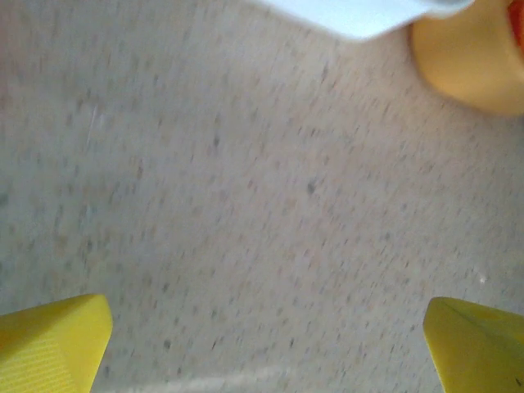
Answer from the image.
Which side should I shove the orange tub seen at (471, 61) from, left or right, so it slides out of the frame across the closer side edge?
Left
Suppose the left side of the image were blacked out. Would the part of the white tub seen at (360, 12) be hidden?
No
